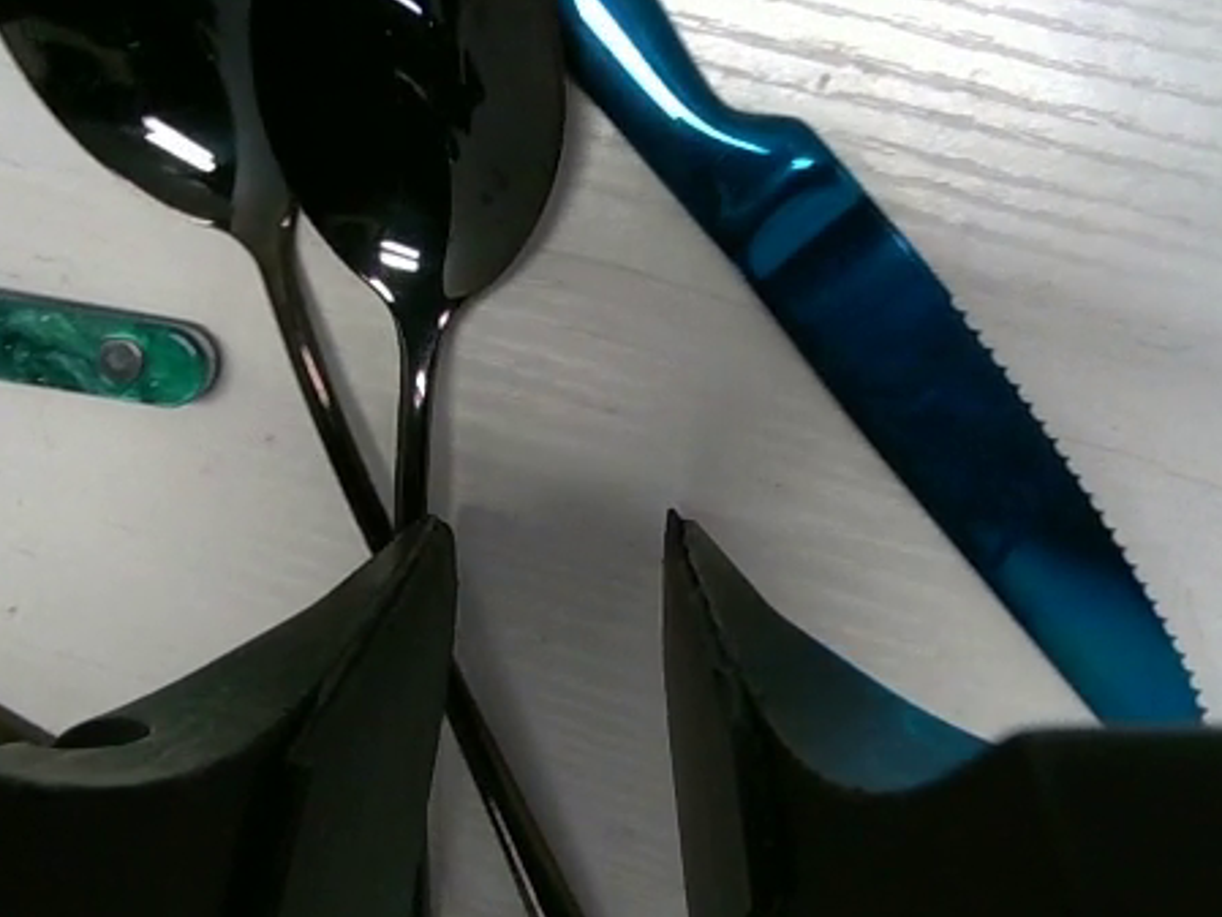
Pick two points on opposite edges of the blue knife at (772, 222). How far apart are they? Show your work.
Actual span ≈ 1.8 cm
Endpoints: (729, 258), (842, 164)
Span in pixels = √((842 − 729)² + (258 − 164)²) = 147 px
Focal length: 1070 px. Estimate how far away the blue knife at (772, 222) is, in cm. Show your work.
Distance from the camera = focal length × actual span ÷ span in pixels = 1070 × 1.8 ÷ 147 = 13.1 cm
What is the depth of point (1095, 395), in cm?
14.2
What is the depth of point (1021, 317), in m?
0.141
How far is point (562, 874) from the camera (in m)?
0.169
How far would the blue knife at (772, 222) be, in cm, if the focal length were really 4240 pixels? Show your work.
Distance from the camera = focal length × actual span ÷ span in pixels = 4240 × 1.8 ÷ 147 = 51.9 cm
